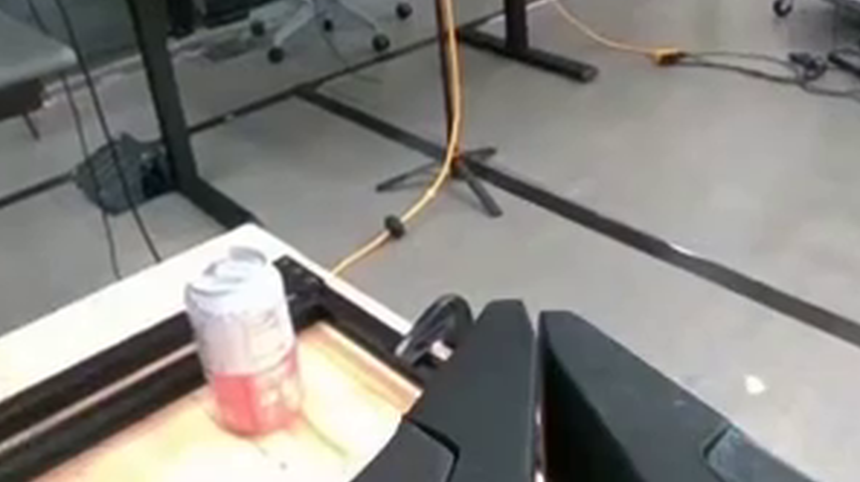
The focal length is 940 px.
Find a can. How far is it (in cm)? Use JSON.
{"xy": [236, 309], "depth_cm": 60.9}
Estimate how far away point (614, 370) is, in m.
0.085
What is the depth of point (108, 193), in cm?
284.1
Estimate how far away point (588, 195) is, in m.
2.662
